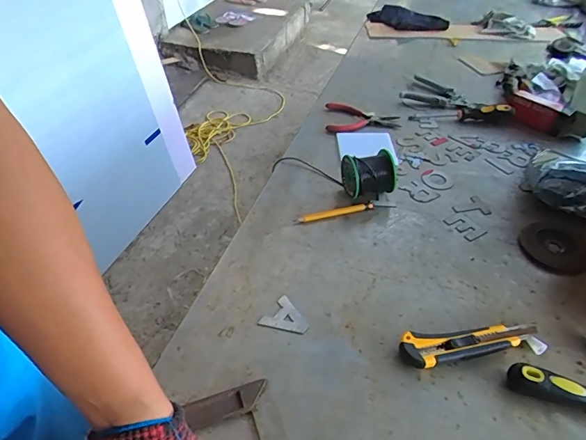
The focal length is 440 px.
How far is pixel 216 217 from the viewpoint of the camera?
1770mm

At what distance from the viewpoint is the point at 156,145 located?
1.74m

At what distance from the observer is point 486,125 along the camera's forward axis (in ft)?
3.05

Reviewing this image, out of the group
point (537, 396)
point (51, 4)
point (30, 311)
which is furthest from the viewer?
point (51, 4)

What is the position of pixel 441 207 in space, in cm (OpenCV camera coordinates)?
(24.0, -2.1, 71.5)

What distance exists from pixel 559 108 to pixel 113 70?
1.38 meters

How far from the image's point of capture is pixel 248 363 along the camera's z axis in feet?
1.65

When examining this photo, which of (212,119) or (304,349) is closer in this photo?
(304,349)

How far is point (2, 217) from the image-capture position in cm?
28.2

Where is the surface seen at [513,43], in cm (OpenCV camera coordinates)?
(65.7, -52.6, 132.4)

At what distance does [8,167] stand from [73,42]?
147.3cm

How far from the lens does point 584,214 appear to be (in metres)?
0.69

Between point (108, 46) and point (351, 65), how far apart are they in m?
0.91

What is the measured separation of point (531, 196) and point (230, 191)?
133.8cm

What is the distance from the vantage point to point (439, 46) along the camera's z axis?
46.99 inches

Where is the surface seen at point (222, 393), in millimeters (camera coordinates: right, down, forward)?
(-75, 183, 468)

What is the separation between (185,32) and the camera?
8.576 feet

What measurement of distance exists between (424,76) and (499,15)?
1.745 feet

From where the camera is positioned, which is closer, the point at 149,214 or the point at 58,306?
the point at 58,306

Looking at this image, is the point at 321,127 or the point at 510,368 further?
the point at 321,127

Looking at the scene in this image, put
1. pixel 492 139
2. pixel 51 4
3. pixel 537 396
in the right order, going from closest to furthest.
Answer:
pixel 537 396 < pixel 492 139 < pixel 51 4

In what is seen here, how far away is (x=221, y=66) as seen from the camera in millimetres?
2562

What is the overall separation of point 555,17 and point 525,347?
4.866 feet
